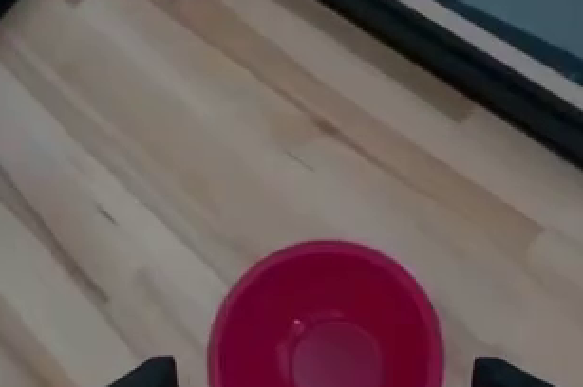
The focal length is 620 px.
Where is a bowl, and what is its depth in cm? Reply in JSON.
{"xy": [325, 361], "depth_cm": 34.6}
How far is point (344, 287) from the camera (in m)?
0.329
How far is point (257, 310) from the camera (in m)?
0.324
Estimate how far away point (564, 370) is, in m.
0.312
